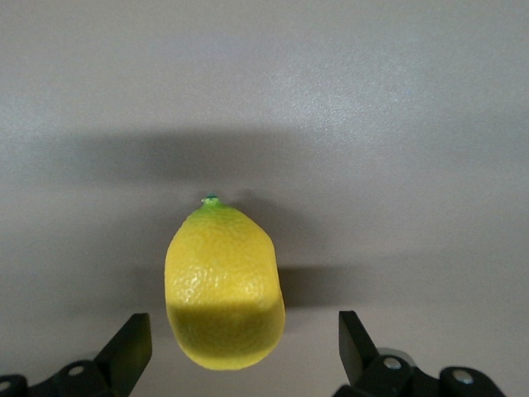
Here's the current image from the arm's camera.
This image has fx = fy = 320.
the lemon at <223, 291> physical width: 2.2 inches
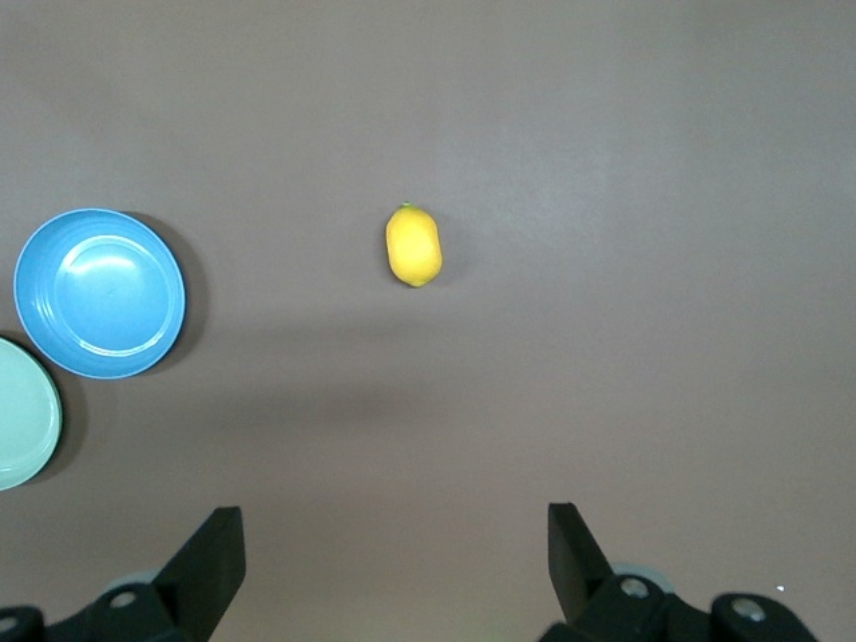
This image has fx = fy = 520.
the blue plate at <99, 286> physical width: 7.6 inches
